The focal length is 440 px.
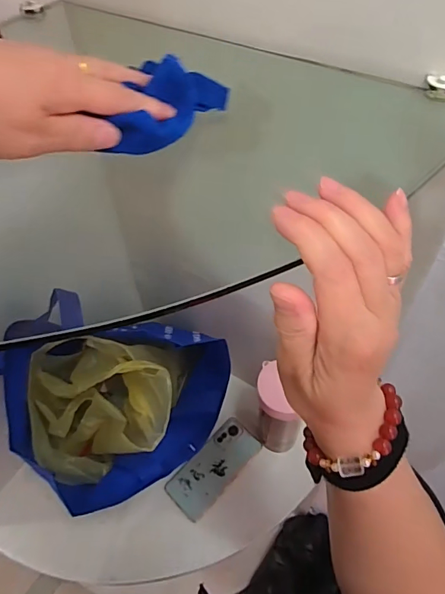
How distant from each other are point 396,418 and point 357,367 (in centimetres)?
8.2

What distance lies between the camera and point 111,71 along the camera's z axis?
24.8cm

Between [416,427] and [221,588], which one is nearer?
[416,427]

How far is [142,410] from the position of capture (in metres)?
0.561

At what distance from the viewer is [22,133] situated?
0.670ft

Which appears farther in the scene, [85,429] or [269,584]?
[269,584]

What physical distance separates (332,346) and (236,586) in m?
1.214

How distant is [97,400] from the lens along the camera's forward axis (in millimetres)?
616

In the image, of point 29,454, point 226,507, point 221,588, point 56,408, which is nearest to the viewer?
point 29,454

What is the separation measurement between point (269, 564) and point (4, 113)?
1191 mm

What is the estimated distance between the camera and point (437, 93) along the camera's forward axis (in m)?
0.303

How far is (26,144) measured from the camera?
0.208 metres

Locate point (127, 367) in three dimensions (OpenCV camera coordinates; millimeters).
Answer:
(-120, 88, 562)

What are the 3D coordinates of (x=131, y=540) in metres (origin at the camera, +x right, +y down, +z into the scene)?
(-0.139, 0.371, 0.696)

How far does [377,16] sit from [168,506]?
70.3 centimetres

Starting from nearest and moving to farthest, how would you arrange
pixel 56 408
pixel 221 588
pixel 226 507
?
pixel 56 408 → pixel 226 507 → pixel 221 588

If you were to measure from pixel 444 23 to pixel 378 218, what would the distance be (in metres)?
0.173

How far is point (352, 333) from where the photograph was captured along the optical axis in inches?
8.06

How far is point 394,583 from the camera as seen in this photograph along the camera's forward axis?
313mm

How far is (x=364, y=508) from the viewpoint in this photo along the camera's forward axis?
315mm

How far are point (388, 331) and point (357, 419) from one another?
0.196 ft

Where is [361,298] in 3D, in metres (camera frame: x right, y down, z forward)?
(0.065, 0.000, 0.205)

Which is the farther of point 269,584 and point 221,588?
point 221,588
